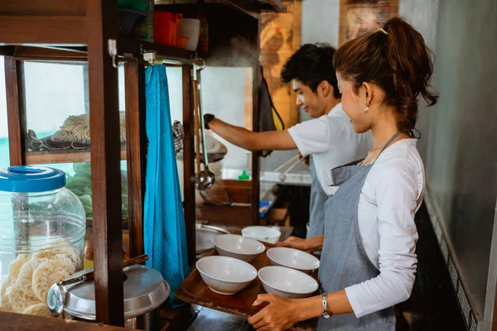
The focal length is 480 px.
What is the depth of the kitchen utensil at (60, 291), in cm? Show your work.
Opposite edges: (52, 315), (147, 254)
True size ~ 29.2 cm
Size in the image = sqrt((147 - 52)**2 + (315 - 254)**2) = 113 px
Depth = focal length * true size / size in the image = 480 * 29.2 / 113 = 124.0 cm
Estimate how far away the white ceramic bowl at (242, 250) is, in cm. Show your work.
Opposite edges: (212, 239), (264, 252)
True size ~ 22.8 cm
Size in the image = sqrt((264 - 212)**2 + (252 - 239)**2) = 54 px
Depth = focal length * true size / size in the image = 480 * 22.8 / 54 = 202.7 cm
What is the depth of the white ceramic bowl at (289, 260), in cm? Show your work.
Opposite edges: (265, 252), (319, 265)
True size ~ 23.1 cm
Size in the image = sqrt((319 - 265)**2 + (265 - 252)**2) = 56 px
Depth = focal length * true size / size in the image = 480 * 23.1 / 56 = 198.0 cm
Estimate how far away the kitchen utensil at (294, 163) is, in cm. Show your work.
Opposite edges: (279, 180), (303, 157)
True size ~ 32.9 cm
Size in the image = sqrt((303 - 279)**2 + (180 - 157)**2) = 33 px
Depth = focal length * true size / size in the image = 480 * 32.9 / 33 = 478.5 cm
